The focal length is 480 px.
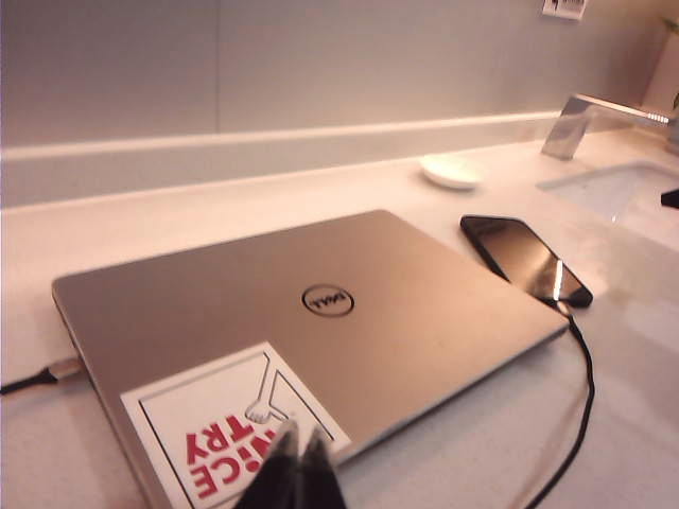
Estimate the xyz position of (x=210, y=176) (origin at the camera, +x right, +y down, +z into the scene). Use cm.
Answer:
(-16.2, -9.3, 56.6)

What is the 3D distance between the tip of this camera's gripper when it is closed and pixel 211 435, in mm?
174

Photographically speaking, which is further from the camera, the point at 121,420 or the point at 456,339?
the point at 456,339

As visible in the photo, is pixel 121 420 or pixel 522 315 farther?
pixel 522 315

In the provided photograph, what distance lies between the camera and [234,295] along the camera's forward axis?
0.355 m

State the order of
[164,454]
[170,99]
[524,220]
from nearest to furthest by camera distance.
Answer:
[164,454], [170,99], [524,220]

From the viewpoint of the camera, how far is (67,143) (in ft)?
1.548

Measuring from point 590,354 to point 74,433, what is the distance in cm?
36.5

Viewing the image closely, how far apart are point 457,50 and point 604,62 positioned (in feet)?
1.593

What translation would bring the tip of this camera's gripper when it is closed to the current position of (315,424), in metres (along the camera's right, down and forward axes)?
(-0.009, 0.055, 0.169)

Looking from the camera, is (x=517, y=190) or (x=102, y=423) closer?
(x=102, y=423)

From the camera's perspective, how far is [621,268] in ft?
1.742

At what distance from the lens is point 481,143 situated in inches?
34.09

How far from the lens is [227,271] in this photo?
37.9 cm

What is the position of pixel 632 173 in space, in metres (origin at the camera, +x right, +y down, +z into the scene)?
(0.527, -0.153, 0.898)

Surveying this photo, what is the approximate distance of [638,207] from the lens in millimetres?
737

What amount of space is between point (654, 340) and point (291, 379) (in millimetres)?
324

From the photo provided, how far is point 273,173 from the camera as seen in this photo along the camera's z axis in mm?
619

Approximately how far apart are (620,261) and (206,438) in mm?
492

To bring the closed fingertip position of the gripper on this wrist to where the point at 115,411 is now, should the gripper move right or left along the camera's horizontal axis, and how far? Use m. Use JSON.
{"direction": "left", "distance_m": 0.113}

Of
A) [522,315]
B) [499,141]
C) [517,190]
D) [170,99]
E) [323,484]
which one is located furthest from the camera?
[499,141]

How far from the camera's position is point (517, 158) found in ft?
2.810

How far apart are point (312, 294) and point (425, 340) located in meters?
0.092

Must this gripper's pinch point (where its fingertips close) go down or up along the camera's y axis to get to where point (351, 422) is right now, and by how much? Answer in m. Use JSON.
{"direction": "down", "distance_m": 0.055}

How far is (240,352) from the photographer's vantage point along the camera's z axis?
11.94 inches

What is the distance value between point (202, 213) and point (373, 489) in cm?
33.9

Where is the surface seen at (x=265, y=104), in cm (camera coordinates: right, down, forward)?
(-10.0, -18.3, 58.3)
